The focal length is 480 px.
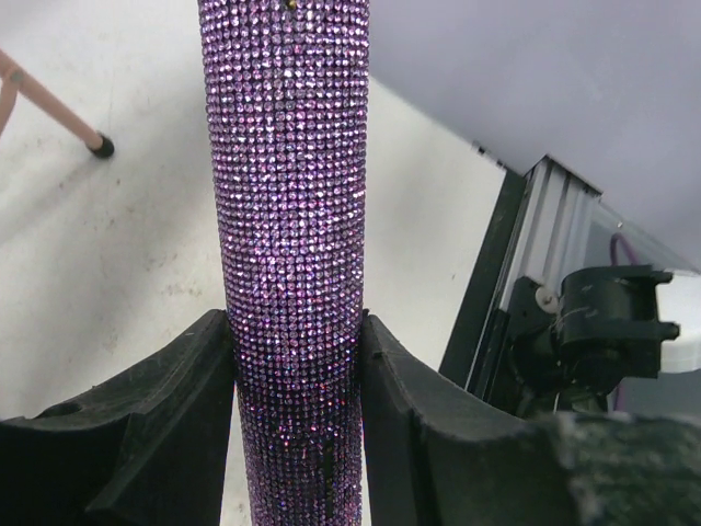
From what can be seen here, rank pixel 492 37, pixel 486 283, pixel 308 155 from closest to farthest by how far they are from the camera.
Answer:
pixel 308 155
pixel 486 283
pixel 492 37

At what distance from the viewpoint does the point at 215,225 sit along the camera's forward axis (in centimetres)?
42.3

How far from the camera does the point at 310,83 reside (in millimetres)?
100

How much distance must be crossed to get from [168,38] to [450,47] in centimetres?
33.8

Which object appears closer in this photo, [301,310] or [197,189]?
[301,310]

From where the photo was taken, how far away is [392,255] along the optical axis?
48.9cm

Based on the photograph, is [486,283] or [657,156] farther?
[657,156]

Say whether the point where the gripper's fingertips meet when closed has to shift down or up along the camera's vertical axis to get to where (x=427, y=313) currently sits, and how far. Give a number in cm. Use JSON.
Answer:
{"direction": "down", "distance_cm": 3.1}

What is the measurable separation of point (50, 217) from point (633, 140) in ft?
2.126

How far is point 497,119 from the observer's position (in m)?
0.649

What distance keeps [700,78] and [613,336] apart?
35.5 centimetres

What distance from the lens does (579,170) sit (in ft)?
2.170

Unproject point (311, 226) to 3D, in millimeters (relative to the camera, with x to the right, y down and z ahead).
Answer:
(-9, -9, 113)

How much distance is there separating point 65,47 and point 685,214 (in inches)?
29.99

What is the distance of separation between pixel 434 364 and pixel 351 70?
38.1 cm

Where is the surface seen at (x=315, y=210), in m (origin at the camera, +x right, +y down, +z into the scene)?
(-0.008, -0.012, 0.112)

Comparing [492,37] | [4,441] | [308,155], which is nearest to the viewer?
[4,441]

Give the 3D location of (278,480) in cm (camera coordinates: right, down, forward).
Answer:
(-1.6, 4.9, 10.4)

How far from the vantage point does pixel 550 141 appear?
647mm

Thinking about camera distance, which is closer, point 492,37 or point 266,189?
point 266,189

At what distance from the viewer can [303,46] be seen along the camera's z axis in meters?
0.097

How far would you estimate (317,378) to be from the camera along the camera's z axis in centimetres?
9.1

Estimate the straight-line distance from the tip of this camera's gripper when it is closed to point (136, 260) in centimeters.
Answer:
28.3

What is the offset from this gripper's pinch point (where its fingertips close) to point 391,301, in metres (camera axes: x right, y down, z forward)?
(0.056, 0.019, 0.316)

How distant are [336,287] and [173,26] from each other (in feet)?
1.671

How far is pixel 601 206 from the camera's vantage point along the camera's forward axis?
2.196 ft

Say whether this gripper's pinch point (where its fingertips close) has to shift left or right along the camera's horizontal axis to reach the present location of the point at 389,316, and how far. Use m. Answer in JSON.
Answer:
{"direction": "right", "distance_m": 0.053}
